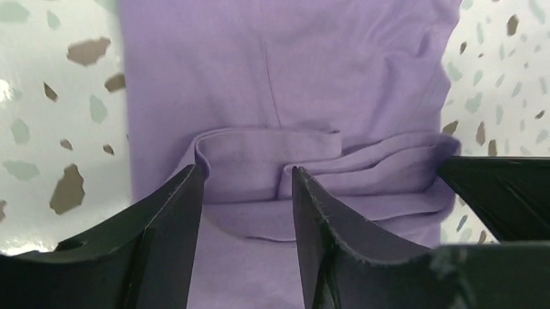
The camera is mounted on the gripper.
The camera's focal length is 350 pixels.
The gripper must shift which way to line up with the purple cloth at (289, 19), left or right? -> right
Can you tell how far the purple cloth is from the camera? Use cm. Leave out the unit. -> 21.4
